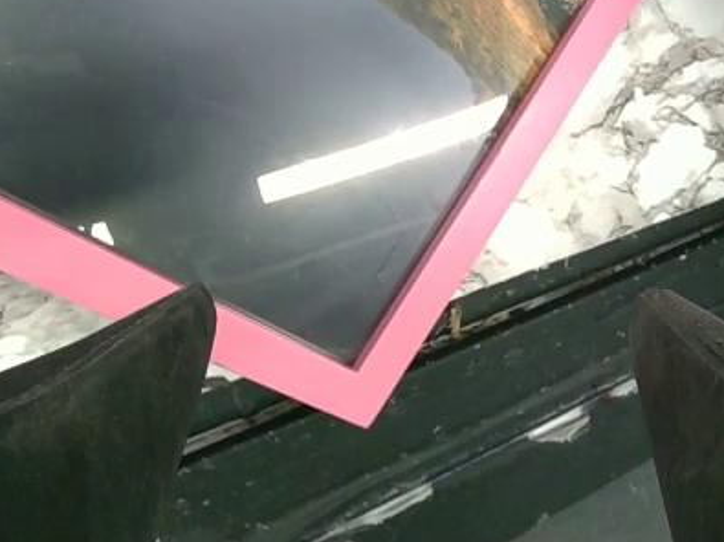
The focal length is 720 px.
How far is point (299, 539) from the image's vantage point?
0.340 metres

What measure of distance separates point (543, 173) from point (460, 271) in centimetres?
6.9

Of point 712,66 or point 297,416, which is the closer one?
point 297,416

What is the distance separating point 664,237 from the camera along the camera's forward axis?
38.1cm

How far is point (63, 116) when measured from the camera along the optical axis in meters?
0.240

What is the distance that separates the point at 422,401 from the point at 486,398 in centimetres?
3.7

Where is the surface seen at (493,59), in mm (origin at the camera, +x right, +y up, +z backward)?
(55, 88, -289)

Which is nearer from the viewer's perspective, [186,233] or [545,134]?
[186,233]

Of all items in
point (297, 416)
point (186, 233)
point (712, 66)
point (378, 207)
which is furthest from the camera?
point (712, 66)

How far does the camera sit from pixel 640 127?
346 millimetres

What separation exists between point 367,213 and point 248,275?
0.052 meters

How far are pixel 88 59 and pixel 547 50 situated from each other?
178 millimetres

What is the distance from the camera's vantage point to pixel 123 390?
4.48 inches

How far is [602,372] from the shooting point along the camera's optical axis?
389 mm

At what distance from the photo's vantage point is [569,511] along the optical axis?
1.332 ft

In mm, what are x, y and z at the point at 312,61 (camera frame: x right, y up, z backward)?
(-18, 76, -261)

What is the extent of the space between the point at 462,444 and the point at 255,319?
139 millimetres

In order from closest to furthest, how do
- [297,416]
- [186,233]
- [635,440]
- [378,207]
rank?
[186,233]
[378,207]
[297,416]
[635,440]

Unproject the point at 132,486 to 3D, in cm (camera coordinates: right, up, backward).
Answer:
(-3.5, -3.3, -11.8)

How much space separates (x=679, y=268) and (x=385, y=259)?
19.3 cm

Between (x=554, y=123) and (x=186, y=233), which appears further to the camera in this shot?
(x=554, y=123)

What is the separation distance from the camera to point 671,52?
13.36 inches

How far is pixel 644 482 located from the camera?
42.5 cm
